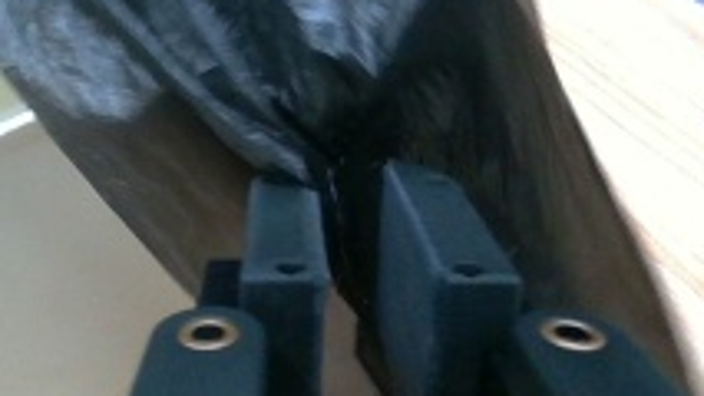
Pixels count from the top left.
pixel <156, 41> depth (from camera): 10.0cm
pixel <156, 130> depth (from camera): 10.5cm
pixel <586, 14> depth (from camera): 43.0cm
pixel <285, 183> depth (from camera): 10.0cm
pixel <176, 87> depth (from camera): 10.1cm
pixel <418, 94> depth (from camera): 10.9cm
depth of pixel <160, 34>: 10.0cm
